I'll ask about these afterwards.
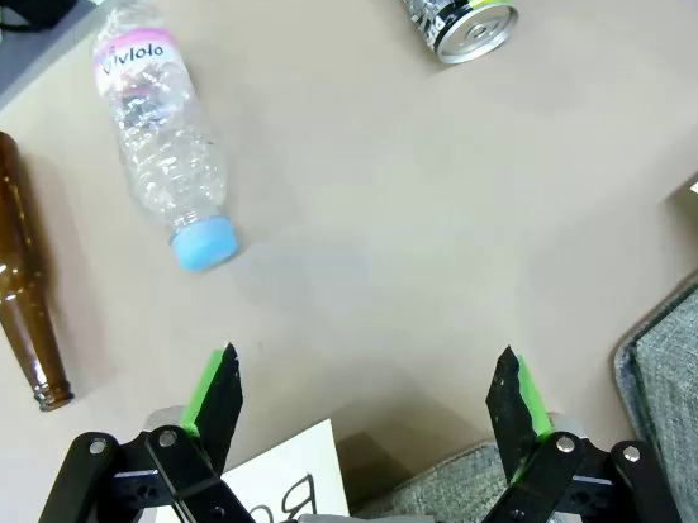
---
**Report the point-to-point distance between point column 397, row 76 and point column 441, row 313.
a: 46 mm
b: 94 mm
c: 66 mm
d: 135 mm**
d: 135 mm

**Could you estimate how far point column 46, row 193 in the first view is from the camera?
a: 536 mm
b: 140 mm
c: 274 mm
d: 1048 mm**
c: 274 mm

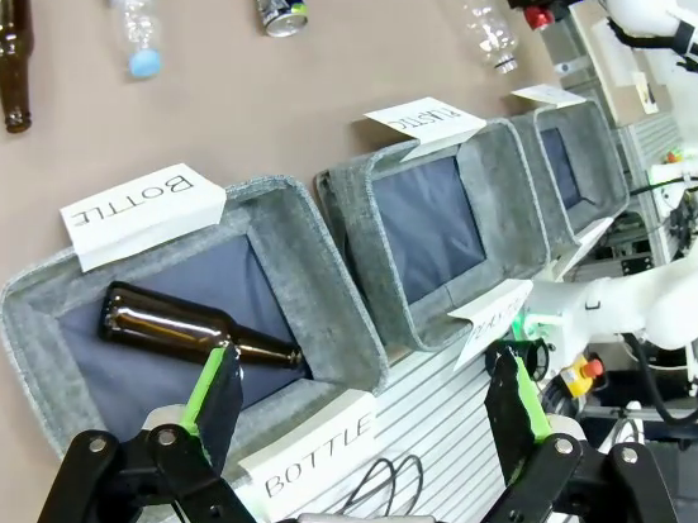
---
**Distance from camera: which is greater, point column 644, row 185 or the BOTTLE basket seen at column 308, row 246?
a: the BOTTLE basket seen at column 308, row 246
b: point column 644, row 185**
b: point column 644, row 185

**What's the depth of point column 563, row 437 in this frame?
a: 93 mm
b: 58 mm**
a: 93 mm

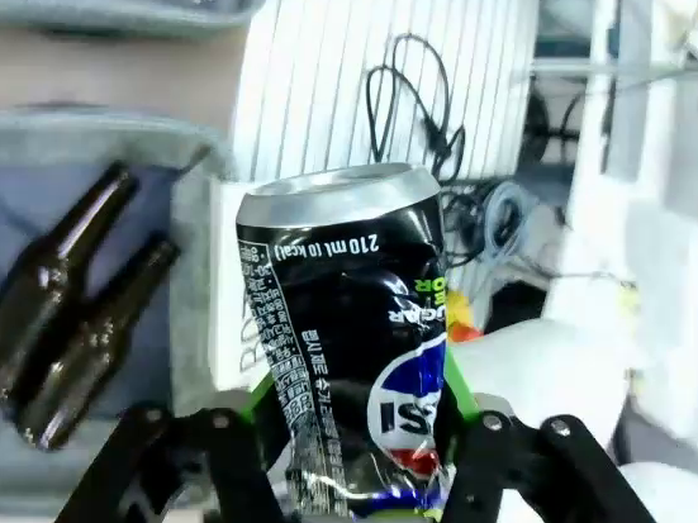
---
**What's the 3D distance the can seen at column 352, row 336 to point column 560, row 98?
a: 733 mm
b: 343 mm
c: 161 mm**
a: 733 mm

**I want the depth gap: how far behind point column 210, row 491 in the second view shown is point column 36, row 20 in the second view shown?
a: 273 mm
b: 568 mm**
a: 273 mm

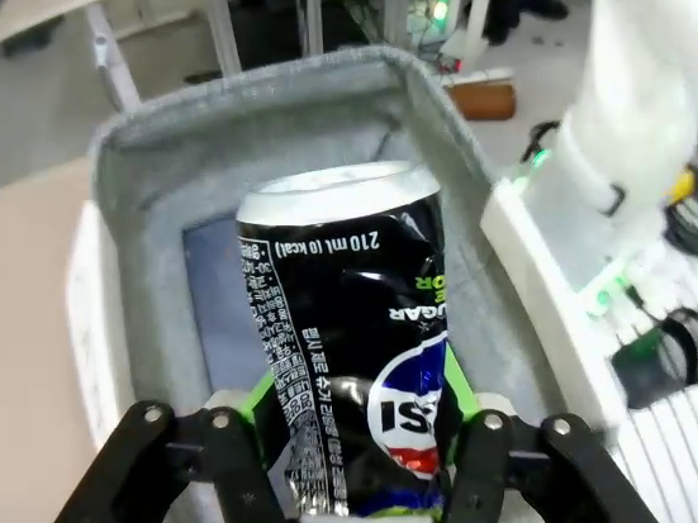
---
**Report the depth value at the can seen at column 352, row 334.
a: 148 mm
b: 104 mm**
b: 104 mm

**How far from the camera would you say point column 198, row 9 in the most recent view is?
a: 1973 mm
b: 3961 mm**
a: 1973 mm

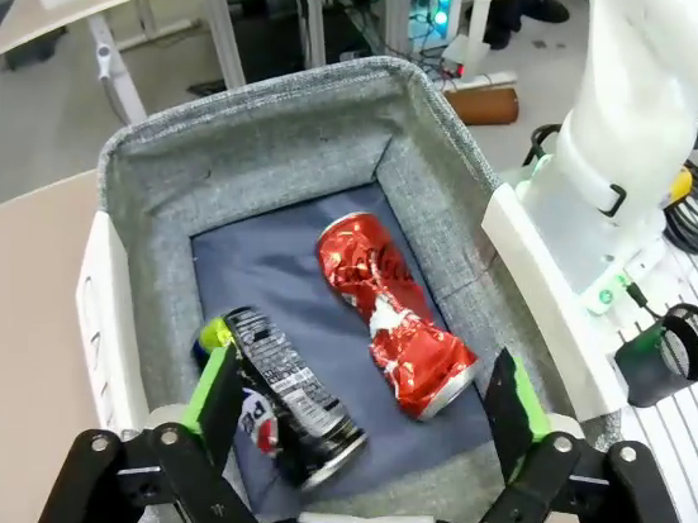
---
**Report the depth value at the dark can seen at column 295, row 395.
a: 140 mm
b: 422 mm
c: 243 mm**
c: 243 mm

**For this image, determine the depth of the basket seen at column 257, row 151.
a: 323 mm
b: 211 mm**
a: 323 mm

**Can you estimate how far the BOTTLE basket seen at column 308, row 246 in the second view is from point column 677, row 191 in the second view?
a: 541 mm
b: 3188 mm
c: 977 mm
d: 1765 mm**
d: 1765 mm

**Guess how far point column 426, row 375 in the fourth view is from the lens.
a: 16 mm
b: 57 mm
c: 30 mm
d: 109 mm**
d: 109 mm

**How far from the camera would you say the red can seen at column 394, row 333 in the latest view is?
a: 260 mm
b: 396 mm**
a: 260 mm

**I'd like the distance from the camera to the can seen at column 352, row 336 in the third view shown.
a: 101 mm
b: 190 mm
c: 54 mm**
a: 101 mm

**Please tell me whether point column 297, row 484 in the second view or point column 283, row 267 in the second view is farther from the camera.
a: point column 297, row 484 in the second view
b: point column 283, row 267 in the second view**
b: point column 283, row 267 in the second view

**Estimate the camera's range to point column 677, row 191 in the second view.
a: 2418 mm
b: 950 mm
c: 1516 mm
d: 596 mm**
c: 1516 mm

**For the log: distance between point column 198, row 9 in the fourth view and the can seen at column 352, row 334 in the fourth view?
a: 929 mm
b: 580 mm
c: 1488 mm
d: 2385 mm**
d: 2385 mm

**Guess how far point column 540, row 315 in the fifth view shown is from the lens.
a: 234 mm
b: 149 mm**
a: 234 mm

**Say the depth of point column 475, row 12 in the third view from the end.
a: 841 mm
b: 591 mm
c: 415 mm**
b: 591 mm

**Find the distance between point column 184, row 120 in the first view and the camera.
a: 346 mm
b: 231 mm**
b: 231 mm

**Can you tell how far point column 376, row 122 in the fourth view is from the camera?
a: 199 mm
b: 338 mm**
b: 338 mm

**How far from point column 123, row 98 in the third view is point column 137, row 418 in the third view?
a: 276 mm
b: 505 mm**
a: 276 mm

